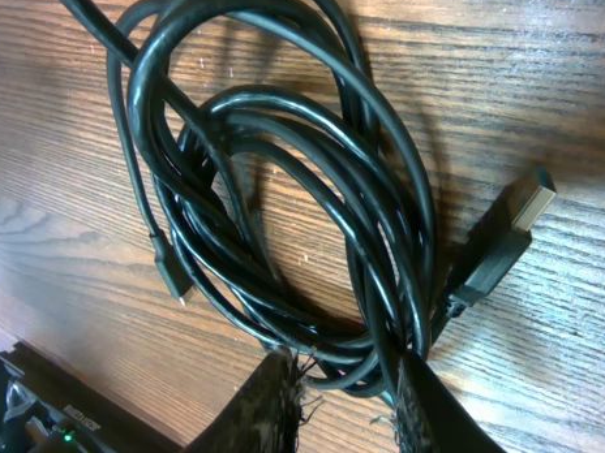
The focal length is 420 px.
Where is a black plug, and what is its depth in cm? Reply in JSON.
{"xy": [498, 242], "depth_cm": 10.3}
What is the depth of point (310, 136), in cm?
11.1
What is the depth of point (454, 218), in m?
0.121
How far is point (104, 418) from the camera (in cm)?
36.3
